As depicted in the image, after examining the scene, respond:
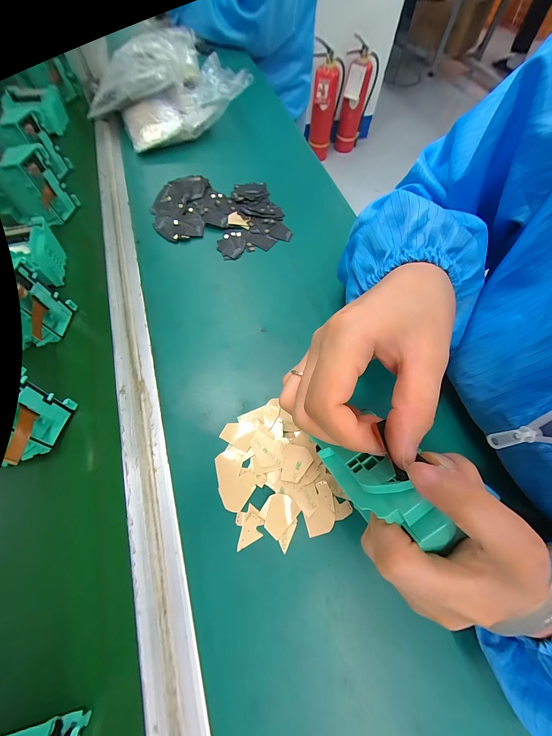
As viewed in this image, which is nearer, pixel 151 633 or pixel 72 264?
pixel 151 633

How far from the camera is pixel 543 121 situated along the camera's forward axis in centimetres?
15.4

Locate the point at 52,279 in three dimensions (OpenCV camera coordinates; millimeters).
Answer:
(-256, -102, 299)

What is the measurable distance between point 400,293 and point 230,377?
0.178 metres

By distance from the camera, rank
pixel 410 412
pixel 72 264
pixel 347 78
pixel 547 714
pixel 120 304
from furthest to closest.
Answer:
pixel 347 78 → pixel 72 264 → pixel 120 304 → pixel 547 714 → pixel 410 412

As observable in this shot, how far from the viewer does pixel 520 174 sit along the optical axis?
171mm

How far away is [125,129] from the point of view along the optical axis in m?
0.418

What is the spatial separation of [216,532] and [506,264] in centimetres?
29.7

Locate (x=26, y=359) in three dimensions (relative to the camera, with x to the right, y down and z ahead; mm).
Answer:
(-255, -8, 266)

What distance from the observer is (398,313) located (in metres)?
0.123

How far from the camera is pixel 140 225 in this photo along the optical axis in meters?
0.344

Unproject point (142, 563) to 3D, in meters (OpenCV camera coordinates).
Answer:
(-0.101, 0.149, 0.198)

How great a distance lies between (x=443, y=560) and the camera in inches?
4.60

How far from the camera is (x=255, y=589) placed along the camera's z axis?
19.2cm

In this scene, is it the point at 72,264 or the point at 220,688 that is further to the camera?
the point at 72,264

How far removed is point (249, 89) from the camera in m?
0.404

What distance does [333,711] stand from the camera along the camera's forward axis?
6.72 inches

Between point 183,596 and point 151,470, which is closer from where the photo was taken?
point 183,596

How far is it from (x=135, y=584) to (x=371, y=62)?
2.357m

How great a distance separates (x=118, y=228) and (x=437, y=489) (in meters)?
0.431

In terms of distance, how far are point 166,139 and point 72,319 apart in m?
0.328

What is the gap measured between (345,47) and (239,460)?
7.304ft

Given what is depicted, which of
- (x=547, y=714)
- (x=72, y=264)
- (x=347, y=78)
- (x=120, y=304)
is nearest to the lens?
(x=547, y=714)
